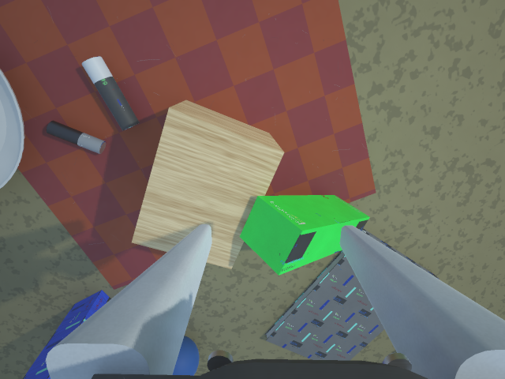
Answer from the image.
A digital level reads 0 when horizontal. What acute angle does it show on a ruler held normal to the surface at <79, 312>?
0°.
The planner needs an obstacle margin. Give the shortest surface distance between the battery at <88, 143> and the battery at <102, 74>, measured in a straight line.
1 inch.
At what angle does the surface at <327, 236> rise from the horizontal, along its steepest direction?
38°.
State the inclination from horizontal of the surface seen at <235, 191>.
0°.
